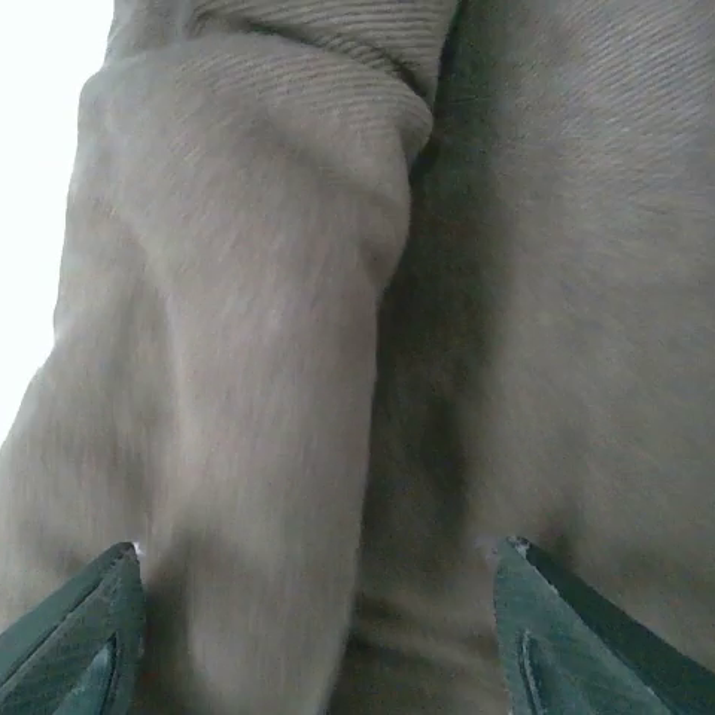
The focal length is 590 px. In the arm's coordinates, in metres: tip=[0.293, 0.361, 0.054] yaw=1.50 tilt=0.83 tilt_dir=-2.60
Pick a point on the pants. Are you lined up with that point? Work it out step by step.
Pants: at (256, 341)
Going straight down, the gripper lands at: (318, 573)
Gap right in the image ≈ -0.007 m
Gap up in the image ≈ 0.039 m
Image right, in the arm's axes = (cos(yaw), sin(yaw)) = (cos(1.50), sin(1.50)) = (0.071, 0.997)
Image up, in the arm's axes = (-sin(yaw), cos(yaw)) = (-0.997, 0.071)
Move = gap right × image right + gap up × image up = -0.007 × (0.071, 0.997) + 0.039 × (-0.997, 0.071) = (-0.039, -0.004) m
New position = tip + move = (0.293, 0.361) + (-0.039, -0.004) = (0.254, 0.357) m
Distance to move = √((-0.039)² + (-0.004)²) = 0.039 m
Lined up (within 0.02 m)? 0.039 ≥ 0.02, so no
